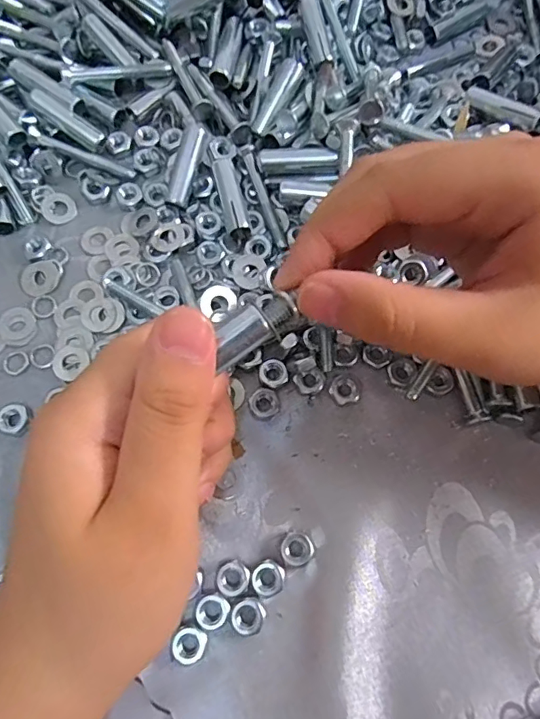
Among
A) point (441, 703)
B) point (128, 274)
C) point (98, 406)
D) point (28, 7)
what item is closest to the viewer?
point (98, 406)

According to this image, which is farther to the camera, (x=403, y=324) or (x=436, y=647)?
(x=436, y=647)

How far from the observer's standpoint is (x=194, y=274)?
24.6 cm

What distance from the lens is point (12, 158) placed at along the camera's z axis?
261 mm

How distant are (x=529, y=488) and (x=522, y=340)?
105mm

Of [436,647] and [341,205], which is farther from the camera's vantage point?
[436,647]

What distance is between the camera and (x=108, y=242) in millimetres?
254

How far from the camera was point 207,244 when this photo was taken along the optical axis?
0.25m

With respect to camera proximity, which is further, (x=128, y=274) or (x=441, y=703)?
(x=128, y=274)

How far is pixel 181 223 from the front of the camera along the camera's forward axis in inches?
9.87

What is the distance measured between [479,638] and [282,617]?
0.253 ft

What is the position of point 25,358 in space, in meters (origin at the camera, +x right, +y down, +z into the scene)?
(-0.112, 0.000, 0.235)

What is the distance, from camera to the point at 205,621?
197mm

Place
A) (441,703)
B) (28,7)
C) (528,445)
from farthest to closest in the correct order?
(28,7), (528,445), (441,703)

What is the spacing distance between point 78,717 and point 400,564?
129 mm

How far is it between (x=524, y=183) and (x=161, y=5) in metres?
0.24

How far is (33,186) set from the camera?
0.852ft

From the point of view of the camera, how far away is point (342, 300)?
0.14 m

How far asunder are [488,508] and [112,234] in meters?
0.21

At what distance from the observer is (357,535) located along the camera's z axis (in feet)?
0.69

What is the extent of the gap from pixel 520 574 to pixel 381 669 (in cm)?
6.7

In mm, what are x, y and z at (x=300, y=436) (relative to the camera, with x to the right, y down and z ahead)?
(13, 34, 223)

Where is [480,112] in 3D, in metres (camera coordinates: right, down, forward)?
(0.108, -0.127, 0.260)
